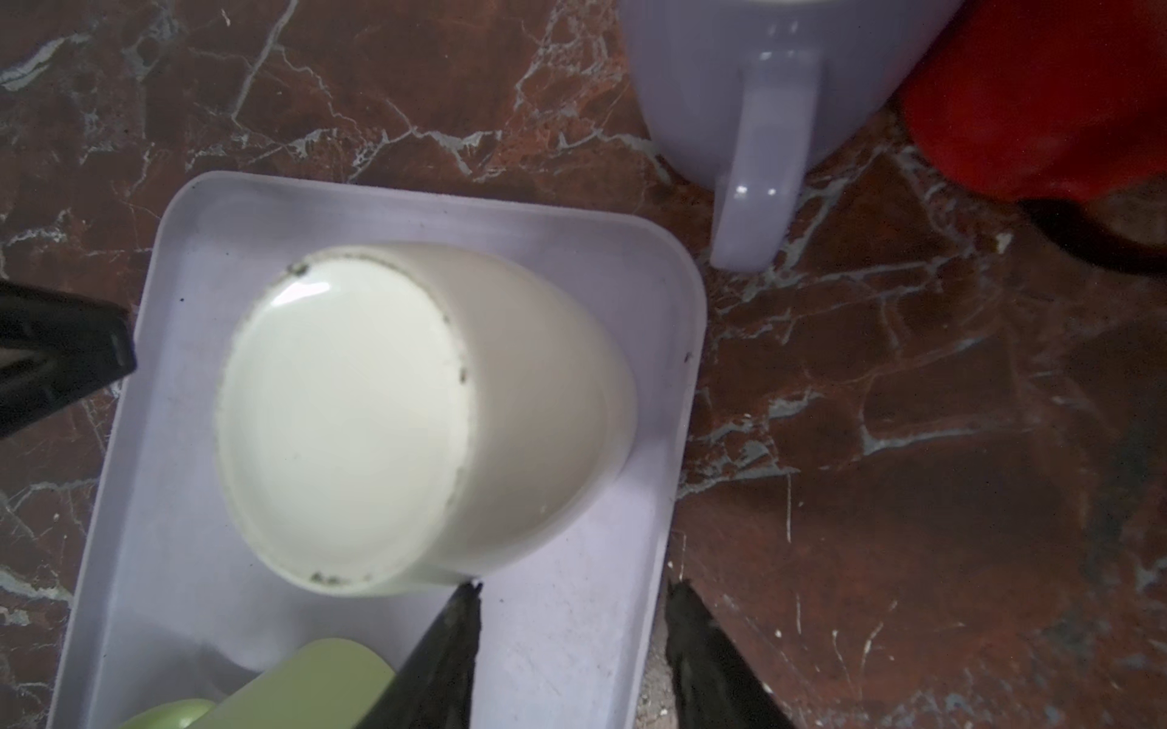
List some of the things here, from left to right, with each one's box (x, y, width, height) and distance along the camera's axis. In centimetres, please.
light purple tray: [49, 173, 657, 556]; 20.4 cm
light green cup: [120, 638, 274, 91]; 15.6 cm
light purple mug: [620, 0, 340, 272]; 9.0 cm

